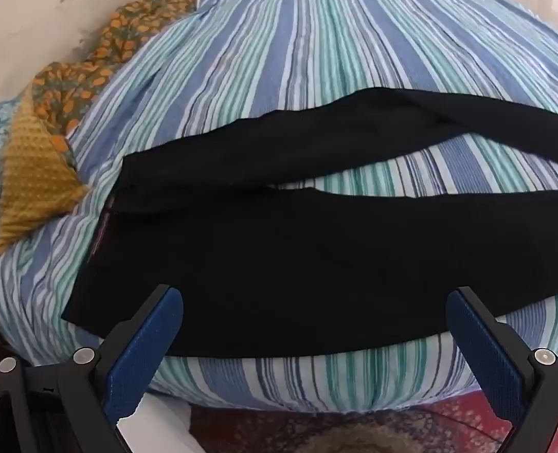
1. Distance from the spot at (218, 264) to the spot at (75, 1) in centimetres?
About 115.1cm.
2. Note to self: check how much farther the spot at (218, 264) is from the camera than the spot at (438, 348). Use centimetres.
About 11.3cm.
3. Between the spot at (370, 77) and the spot at (438, 348), how far is it in centimetres?
About 51.4cm.
4. Determine whether the spot at (280, 387) is located at a distance greater than 49cm from the camera. True or false?
False.
5. The spot at (75, 1) or the spot at (250, 83), farther from camera?
The spot at (75, 1).
6. Based on this photo, what's the distance between the spot at (454, 163) and the spot at (250, 83) in centimetres?
About 44.5cm.
7. In terms of distance to the camera, which is greater: the spot at (454, 163) or the spot at (370, 77)?
The spot at (370, 77).
